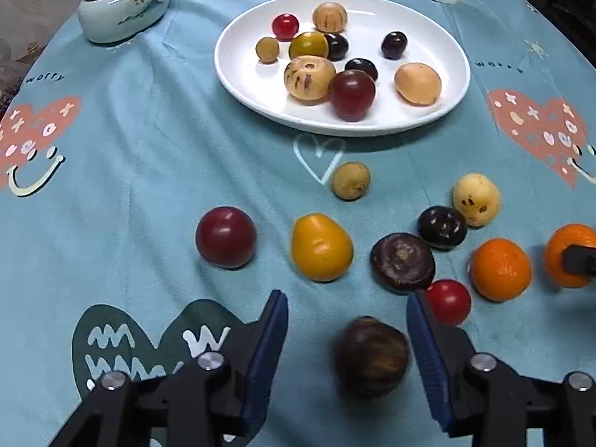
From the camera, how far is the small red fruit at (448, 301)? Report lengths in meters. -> 0.190 meters
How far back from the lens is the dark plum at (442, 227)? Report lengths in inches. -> 8.5 inches
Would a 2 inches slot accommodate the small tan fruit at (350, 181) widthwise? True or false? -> true
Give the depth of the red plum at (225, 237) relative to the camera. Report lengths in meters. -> 0.190 meters
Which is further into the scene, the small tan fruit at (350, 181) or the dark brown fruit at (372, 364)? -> the small tan fruit
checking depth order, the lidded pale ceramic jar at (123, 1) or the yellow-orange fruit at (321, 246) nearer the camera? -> the yellow-orange fruit
